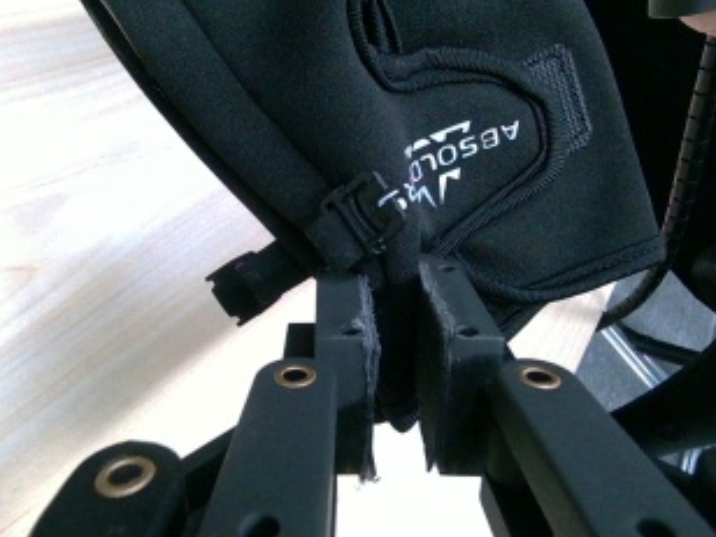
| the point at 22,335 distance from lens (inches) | 7 |
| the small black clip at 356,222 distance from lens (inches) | 4 |
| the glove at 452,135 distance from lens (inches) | 5 |
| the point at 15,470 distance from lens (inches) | 7 |
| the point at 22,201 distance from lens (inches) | 8 |
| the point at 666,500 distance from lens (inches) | 2 |
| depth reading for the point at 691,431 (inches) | 19 |
